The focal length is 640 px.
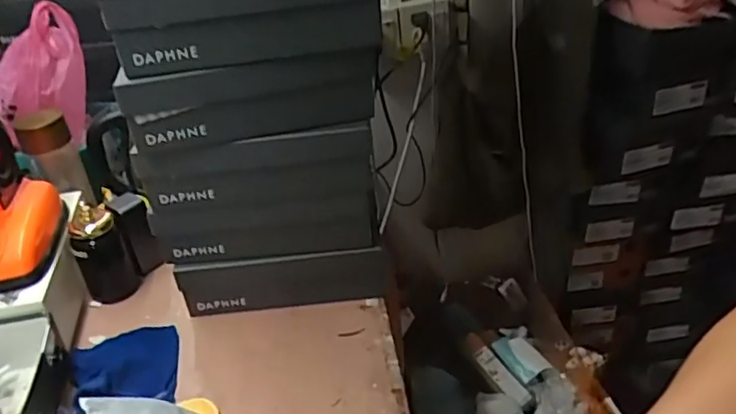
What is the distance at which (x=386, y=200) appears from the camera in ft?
3.99

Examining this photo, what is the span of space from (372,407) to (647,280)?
100.1cm

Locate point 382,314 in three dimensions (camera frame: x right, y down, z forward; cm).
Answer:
(2.0, 15.3, 90.6)

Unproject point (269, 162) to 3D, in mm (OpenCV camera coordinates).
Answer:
(-124, -55, 783)

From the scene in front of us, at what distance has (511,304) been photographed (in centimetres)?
141.4

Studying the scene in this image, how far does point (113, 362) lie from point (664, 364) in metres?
1.29

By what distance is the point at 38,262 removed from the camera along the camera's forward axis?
32.72 inches

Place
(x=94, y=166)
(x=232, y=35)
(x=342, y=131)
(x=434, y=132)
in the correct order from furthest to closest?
(x=434, y=132) → (x=94, y=166) → (x=342, y=131) → (x=232, y=35)

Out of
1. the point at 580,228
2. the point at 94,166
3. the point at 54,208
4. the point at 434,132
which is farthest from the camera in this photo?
the point at 580,228

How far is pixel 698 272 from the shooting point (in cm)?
154.5

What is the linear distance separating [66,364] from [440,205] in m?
0.74

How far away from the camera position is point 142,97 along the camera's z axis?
0.70 meters

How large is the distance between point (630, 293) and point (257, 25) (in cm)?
118.3

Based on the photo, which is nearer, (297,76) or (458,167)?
(297,76)

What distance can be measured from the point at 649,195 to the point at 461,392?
542 mm

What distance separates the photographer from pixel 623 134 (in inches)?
47.74

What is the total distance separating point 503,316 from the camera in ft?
4.64

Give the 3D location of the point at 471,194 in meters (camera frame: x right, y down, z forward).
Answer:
(0.206, -0.025, 1.304)

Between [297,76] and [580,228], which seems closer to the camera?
[297,76]

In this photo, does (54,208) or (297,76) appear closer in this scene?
(297,76)

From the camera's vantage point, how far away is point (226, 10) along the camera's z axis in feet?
2.24

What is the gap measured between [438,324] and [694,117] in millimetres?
620

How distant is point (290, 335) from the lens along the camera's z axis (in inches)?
34.71
